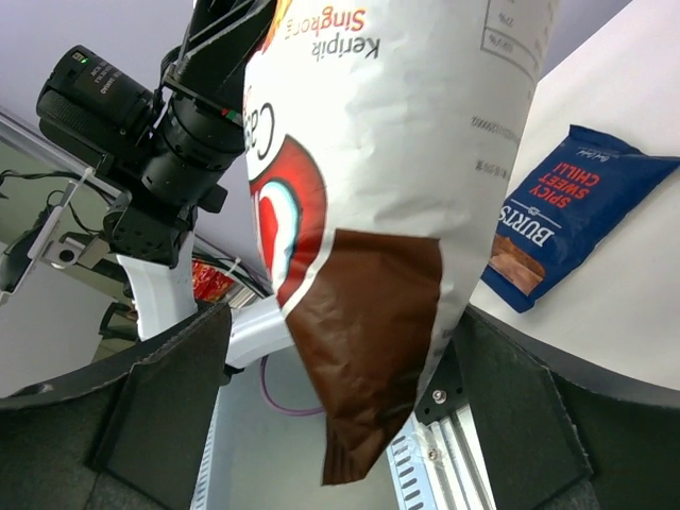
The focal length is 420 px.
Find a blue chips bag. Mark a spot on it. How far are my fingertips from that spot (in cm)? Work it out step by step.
Where the fingertips would meet: at (339, 313), depth ≈ 14.9 cm
Blue chips bag: at (593, 180), depth ≈ 40.5 cm
Forward = object depth − fingertip depth = 40.5 − 14.9 = 25.6 cm
Right of the fingertips ≈ 24.6 cm
Down from the fingertips ≈ -9.7 cm
Total distance = √(forward² + right² + down²) = √(25.6² + 24.6² + (-9.7)²) = 36.8 cm
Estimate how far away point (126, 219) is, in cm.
32.7
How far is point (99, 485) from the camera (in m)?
0.072
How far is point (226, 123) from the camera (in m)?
0.261
